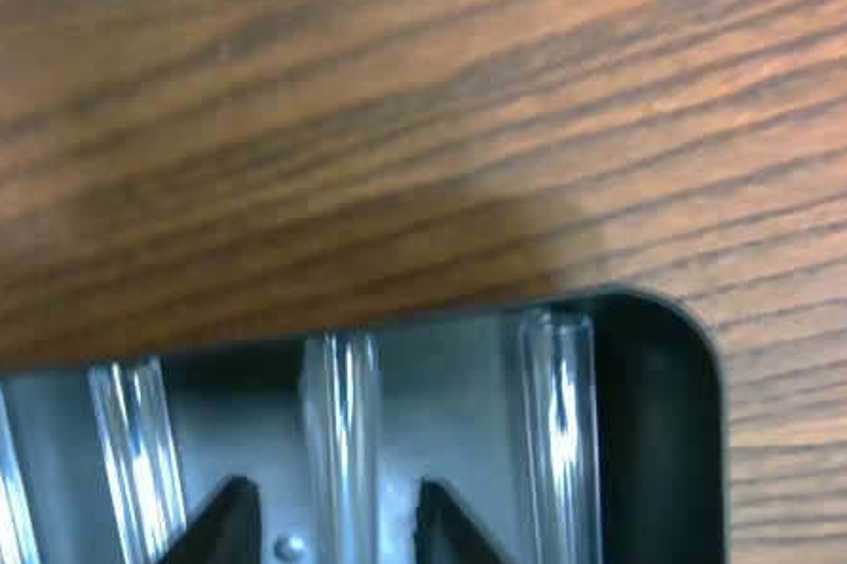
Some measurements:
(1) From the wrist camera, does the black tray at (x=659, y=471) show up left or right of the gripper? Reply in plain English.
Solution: To center on the black tray at (x=659, y=471), the arm must translate right.
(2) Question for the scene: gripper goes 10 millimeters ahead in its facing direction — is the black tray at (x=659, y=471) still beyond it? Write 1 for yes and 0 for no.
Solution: 1
